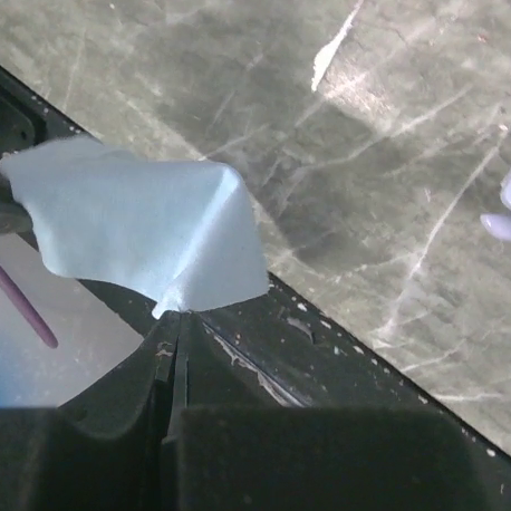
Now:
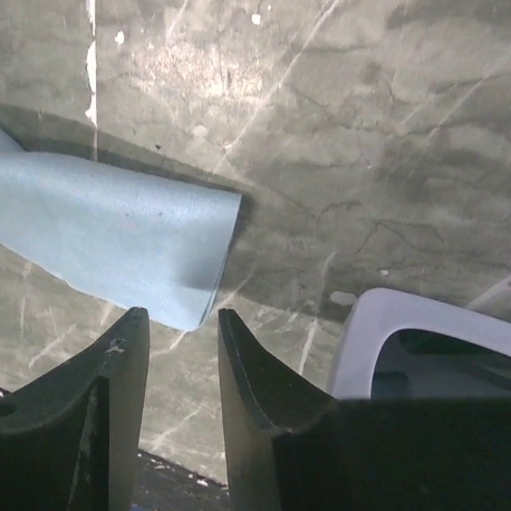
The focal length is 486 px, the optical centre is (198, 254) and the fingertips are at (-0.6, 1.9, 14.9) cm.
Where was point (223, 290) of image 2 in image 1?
[427, 106]
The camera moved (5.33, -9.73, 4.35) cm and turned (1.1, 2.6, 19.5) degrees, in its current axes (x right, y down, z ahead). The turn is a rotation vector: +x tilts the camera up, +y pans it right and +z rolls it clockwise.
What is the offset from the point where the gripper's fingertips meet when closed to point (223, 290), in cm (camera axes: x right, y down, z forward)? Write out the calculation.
Match in image 1: (427, 106)
Lens distortion: small
Without the rotation = (427, 106) rotated by (-1.1, -2.6, -19.5) degrees = (341, 56)
Shift in y = 56 - 290 = -234 px
Pixels from centre = 56 - 254 = -198 px
Depth = (focal length * move down - pixels from centre * move ahead) / shift = (486 * (-9.73) - (-198) * 4.35) / (-234) = (-4728.78 - (-861.3)) / (-234) = -3867.48 / (-234) = 16.5 cm
Right of the camera = (x - centre x) * depth / focal length = (223 - 198) * 16.5 / 486 = 0.8 cm
Down from the camera = (y - centre y) * depth / focal length = (290 - 254) * 16.5 / 486 = 1.2 cm
From the fingertips = (right, down, depth) - fingertips = (0.8, 1.2, 16.5) - (-0.6, 1.9, 14.9) = (1.4, -0.7, 1.6) cm
If I closed now, would that point be between the fingertips? no
